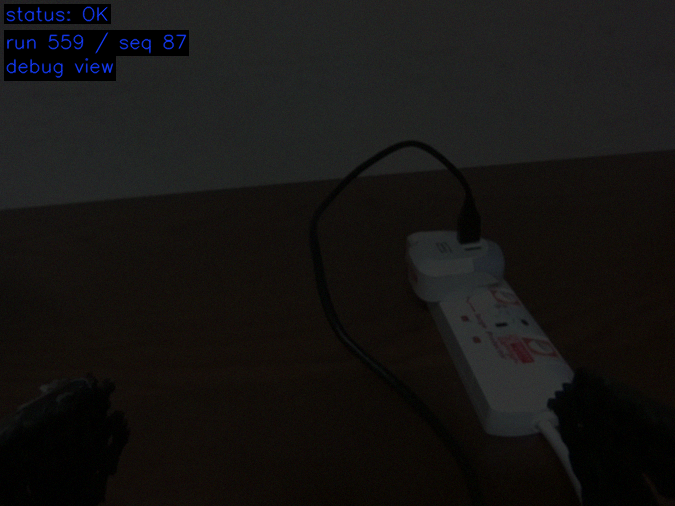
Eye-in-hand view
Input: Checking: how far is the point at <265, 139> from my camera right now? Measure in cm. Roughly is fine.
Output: 59
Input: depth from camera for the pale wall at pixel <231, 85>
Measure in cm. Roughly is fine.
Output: 55
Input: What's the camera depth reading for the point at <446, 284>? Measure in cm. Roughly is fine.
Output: 34
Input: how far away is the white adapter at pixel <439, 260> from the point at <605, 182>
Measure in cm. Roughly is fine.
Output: 36
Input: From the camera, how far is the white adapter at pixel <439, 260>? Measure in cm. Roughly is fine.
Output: 34
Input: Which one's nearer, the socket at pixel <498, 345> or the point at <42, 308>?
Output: socket at pixel <498, 345>
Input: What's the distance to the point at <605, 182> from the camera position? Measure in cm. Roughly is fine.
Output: 57
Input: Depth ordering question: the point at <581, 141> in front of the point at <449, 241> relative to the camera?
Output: No
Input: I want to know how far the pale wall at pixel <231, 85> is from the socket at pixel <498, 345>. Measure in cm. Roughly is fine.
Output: 43
